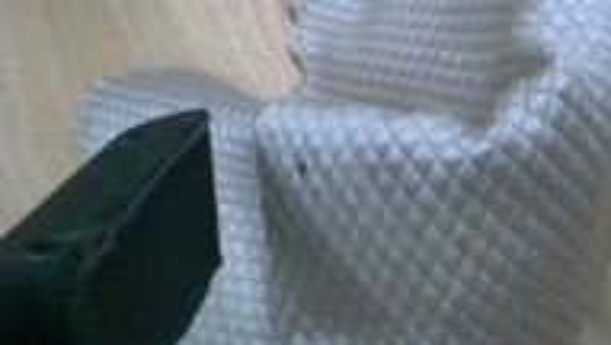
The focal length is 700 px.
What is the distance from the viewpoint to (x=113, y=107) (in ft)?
0.465

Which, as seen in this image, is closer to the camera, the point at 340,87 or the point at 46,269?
the point at 46,269

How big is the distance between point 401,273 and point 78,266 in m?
0.042

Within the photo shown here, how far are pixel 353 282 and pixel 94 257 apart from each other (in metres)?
0.038

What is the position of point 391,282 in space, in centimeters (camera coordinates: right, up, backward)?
(1.2, -1.5, -9.4)

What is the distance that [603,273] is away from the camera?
4.97 inches

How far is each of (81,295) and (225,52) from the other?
4.07 inches

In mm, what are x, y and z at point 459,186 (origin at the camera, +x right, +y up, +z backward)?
(20, -2, -89)

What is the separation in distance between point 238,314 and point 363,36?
2.39 inches

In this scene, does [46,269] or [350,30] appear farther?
[350,30]

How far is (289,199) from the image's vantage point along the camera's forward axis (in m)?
0.100

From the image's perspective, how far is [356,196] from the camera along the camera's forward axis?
9.4 cm

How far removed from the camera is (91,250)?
7.0 centimetres

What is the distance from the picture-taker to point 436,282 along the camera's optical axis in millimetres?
91

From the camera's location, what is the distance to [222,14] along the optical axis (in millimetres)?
167

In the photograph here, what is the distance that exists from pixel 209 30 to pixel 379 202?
0.290ft

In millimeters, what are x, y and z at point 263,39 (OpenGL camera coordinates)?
(-9, 31, -163)

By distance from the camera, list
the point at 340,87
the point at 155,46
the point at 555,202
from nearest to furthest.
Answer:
the point at 555,202
the point at 340,87
the point at 155,46

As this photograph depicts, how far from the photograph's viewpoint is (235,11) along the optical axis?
0.168m

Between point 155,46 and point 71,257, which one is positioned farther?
point 155,46

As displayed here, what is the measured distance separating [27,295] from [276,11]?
4.40 inches

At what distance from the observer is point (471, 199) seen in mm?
88

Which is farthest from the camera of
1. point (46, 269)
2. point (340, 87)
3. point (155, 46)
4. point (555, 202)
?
point (155, 46)
